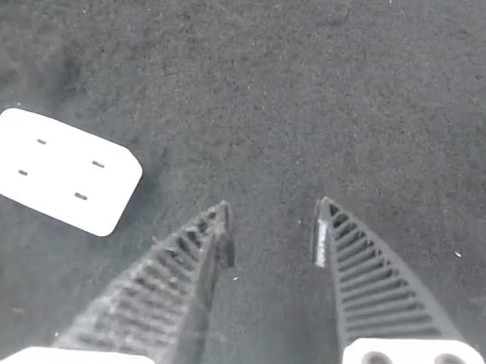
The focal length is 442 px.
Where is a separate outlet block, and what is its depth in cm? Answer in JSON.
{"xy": [56, 171], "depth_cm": 15.3}
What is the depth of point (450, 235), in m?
0.172
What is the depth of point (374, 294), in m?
0.095
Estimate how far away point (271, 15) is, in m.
0.201
